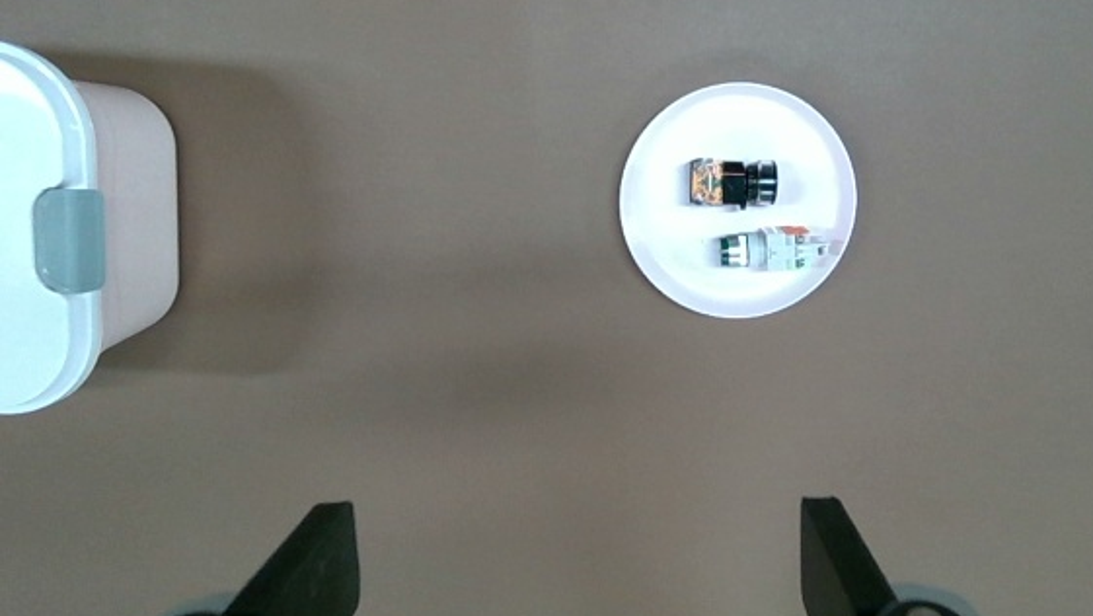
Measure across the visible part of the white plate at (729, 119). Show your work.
Actual span: about 18.6 cm
Edge pixels: (620, 199), (856, 199)
Span in pixels = 856 - 620 = 236 px
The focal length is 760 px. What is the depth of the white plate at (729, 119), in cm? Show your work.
Depth = focal length * actual span / span in pixels = 760 * 18.6 / 236 = 59.9 cm
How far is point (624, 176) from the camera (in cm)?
59.1
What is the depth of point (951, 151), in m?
0.600
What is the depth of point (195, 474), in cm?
64.8
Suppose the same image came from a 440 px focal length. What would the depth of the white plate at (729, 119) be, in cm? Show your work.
Depth = focal length * actual span / span in pixels = 440 * 18.6 / 236 = 34.7 cm
